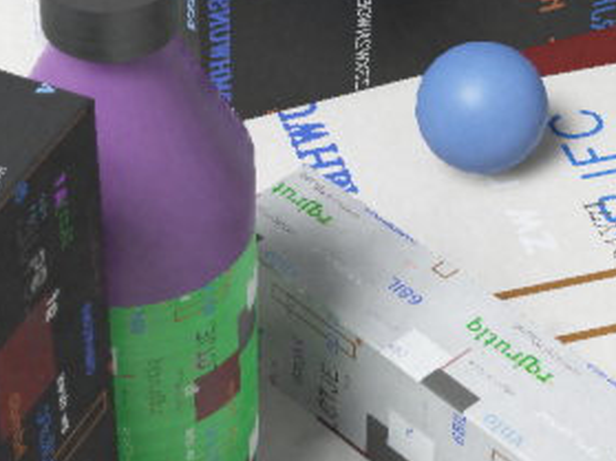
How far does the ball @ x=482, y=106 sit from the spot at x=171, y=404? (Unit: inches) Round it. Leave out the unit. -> 7
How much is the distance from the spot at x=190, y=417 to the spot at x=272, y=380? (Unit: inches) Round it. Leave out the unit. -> 4
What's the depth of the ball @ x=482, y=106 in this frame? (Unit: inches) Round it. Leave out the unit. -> 26
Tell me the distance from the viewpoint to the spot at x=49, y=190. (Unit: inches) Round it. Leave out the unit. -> 16
